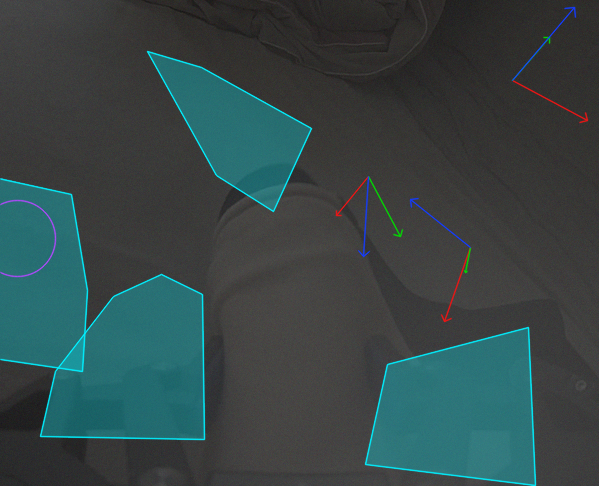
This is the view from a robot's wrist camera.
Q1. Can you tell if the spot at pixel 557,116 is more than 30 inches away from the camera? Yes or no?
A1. No

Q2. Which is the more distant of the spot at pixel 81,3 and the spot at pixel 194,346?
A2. spot at pixel 81,3

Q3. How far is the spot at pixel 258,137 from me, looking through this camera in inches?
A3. 14.1

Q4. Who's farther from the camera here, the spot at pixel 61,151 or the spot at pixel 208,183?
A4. spot at pixel 208,183

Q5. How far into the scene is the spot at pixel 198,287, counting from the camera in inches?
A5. 8.2

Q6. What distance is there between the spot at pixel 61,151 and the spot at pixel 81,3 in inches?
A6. 11.9

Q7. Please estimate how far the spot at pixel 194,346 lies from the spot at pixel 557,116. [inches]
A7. 21.9

